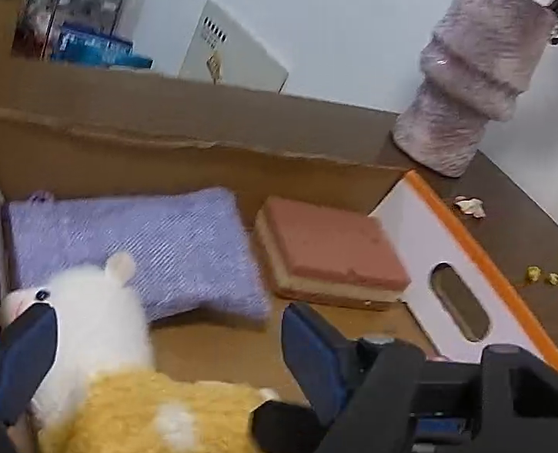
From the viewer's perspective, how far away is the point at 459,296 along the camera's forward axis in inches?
16.03

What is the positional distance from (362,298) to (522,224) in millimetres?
393

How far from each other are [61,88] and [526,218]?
1.921 ft

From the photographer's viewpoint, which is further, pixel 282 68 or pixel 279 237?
pixel 282 68

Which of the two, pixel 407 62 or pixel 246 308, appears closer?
pixel 246 308

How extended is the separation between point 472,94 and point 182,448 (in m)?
0.544

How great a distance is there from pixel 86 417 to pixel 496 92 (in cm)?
57.6

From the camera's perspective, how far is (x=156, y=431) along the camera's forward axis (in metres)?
0.190

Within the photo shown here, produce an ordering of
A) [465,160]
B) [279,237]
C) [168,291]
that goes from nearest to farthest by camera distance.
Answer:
1. [168,291]
2. [279,237]
3. [465,160]

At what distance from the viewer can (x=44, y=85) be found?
0.447 m

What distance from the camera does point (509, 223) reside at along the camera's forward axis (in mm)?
668

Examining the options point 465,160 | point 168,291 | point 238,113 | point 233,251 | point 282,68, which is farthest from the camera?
point 282,68

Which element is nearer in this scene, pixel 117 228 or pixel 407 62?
pixel 117 228

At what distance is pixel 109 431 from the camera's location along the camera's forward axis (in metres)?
0.181

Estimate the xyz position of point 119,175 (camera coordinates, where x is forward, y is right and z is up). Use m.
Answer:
(0.330, -0.094, 0.030)

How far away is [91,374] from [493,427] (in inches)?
6.29

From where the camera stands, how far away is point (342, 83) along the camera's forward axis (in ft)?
3.696

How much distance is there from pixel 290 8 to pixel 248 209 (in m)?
0.974

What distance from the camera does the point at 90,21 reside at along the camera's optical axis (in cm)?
188.1

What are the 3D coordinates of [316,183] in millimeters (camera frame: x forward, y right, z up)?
(412, 27, 30)

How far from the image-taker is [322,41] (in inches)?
45.80

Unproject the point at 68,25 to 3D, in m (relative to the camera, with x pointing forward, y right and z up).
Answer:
(1.816, -0.718, 0.698)

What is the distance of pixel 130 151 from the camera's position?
325 millimetres
